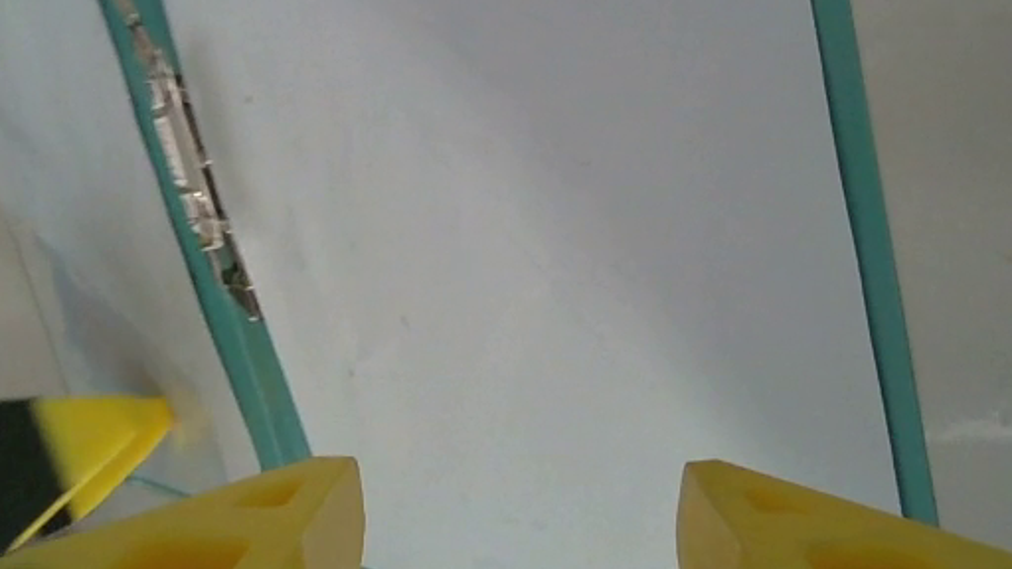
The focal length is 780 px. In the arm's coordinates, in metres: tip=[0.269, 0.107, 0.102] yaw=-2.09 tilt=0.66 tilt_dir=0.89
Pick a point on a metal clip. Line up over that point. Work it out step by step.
Metal clip: at (178, 149)
Spot straight below the gripper: (788, 256)
Gap right in the image: about -0.206 m
Gap up in the image: about -0.009 m, ignoring height (the point only appears above the landing spot because of the viewpoint)
Image right, in the arm's axes = (cos(yaw), sin(yaw)) = (cos(-2.09), sin(-2.09)) = (-0.496, -0.868)
Image up, in the arm's axes = (-sin(yaw), cos(yaw)) = (0.868, -0.496)
Move = gap right * image right + gap up * image up = -0.206 * (-0.496, -0.868) + (-0.009) * (0.868, -0.496) = (0.094, 0.183) m
Goal = tip + move = (0.269, 0.107) + (0.094, 0.183) = (0.363, 0.290) m
Length of the move = sqrt(0.094^2 + 0.183^2) = 0.206 m
Lined up before the move (within 0.02 m)? 0.206 >= 0.02, so no
